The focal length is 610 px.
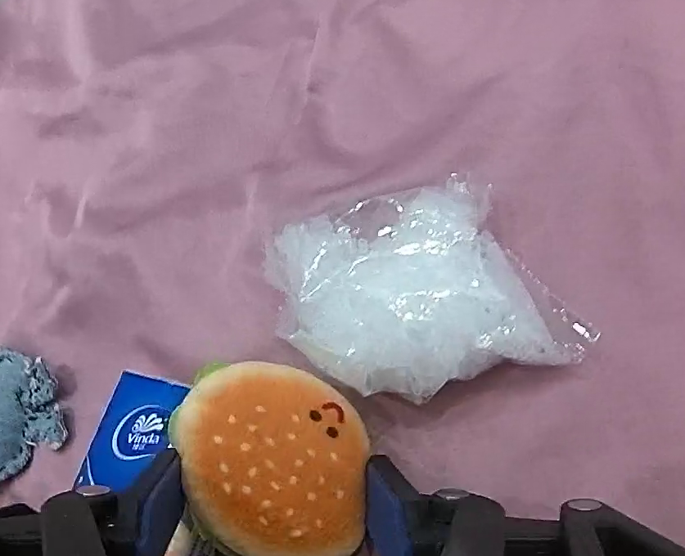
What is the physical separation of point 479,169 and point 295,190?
67 millimetres

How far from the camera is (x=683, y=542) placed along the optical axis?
0.397 ft

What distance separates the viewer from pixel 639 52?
7.20 inches

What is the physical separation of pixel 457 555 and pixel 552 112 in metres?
0.154

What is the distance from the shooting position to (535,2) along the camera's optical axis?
0.211 metres

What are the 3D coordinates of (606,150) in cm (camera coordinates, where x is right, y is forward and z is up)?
(8.2, 17.4, 4.0)

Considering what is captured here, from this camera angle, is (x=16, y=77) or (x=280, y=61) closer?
(x=280, y=61)

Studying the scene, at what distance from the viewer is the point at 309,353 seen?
0.160 meters

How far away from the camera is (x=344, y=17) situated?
25.0 centimetres

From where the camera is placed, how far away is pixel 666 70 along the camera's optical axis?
175mm

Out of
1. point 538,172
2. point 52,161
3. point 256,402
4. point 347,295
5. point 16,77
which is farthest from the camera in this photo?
point 16,77

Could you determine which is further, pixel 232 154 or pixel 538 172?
pixel 232 154

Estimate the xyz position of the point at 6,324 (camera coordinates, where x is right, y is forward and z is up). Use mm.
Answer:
(-152, 249, -20)

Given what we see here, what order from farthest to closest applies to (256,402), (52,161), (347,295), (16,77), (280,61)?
(16,77), (52,161), (280,61), (347,295), (256,402)

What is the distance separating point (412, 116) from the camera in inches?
8.40

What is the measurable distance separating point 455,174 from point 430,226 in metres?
0.041

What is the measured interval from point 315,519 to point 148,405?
0.255ft

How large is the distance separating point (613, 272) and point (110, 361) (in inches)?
6.91

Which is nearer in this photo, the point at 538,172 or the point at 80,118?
the point at 538,172

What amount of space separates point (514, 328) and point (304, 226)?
6.7 centimetres

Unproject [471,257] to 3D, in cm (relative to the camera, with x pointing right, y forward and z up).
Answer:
(3.2, 15.1, 0.5)

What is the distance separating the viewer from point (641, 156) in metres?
0.168

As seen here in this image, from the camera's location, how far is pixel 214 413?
0.428 feet
